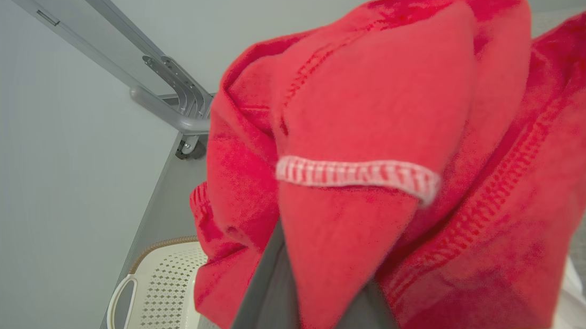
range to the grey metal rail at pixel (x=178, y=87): 75.7 cm
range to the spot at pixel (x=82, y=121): 57.0 cm
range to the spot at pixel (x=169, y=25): 61.2 cm
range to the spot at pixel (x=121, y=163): 64.3 cm
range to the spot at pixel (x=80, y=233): 56.6 cm
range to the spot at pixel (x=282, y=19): 55.0 cm
